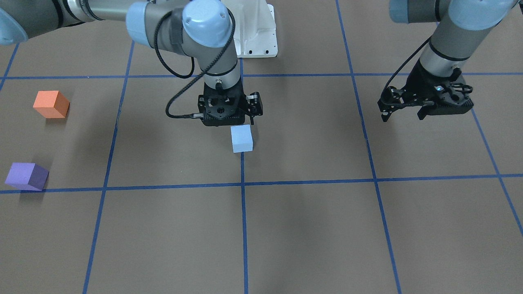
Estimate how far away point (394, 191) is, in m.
0.848
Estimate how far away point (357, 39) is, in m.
1.100
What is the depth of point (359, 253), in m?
0.768
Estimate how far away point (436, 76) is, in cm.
53.2
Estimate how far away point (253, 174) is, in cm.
84.6
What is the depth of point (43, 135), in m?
0.866
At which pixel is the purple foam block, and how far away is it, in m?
(29, 176), 0.753 m
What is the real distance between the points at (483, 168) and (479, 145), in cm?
8.1
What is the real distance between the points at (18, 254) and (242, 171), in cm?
61.6
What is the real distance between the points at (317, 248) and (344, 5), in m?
0.985
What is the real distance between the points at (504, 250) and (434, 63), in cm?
62.9
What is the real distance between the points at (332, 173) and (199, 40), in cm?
57.2
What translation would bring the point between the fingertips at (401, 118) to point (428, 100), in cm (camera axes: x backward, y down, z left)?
8.6, -3.0, -1.6
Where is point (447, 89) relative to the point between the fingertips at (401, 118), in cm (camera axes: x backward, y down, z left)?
17.1, -3.6, -0.1
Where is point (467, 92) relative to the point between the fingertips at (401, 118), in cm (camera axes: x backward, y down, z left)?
18.2, -2.7, -3.1
